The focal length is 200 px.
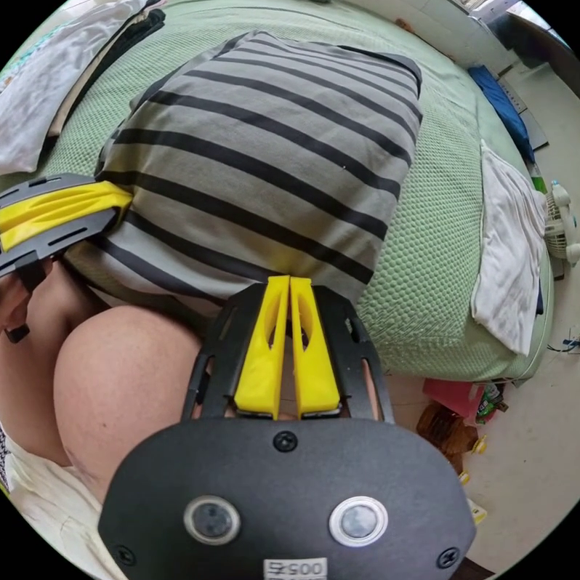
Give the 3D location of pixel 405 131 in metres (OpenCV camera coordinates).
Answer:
(0.097, -0.134, 0.123)

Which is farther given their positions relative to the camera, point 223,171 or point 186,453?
point 223,171

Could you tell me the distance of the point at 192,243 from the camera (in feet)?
0.409

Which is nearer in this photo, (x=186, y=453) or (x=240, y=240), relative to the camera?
(x=186, y=453)

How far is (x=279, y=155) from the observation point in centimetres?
11.0

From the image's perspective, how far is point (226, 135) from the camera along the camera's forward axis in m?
0.103

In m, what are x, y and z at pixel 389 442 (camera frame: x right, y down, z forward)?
(0.027, 0.042, 0.043)

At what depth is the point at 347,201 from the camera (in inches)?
4.92

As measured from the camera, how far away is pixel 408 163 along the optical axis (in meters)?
0.130

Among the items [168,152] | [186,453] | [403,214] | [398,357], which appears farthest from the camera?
[398,357]

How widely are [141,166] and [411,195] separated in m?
0.237

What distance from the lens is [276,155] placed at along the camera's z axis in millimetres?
110

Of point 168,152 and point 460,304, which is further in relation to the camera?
point 460,304

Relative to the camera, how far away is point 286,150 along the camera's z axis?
0.110 meters

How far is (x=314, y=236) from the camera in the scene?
0.434ft

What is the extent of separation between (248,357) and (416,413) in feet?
3.282

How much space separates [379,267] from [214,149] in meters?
0.148

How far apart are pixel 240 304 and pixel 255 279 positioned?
4.1 centimetres

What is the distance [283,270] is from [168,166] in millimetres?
107

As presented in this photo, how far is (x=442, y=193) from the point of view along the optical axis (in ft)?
0.589

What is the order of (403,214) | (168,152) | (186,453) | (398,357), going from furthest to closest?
(398,357) → (403,214) → (168,152) → (186,453)

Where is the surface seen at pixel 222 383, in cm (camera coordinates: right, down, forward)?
(-2.4, 3.2, 6.4)

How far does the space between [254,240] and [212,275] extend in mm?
37
